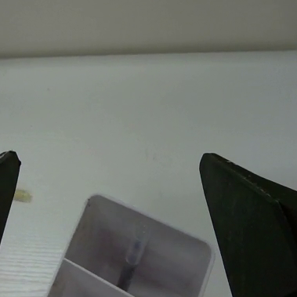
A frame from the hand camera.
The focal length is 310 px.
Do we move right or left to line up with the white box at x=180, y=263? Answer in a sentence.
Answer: Measured against the claw, the white box at x=180, y=263 lies right.
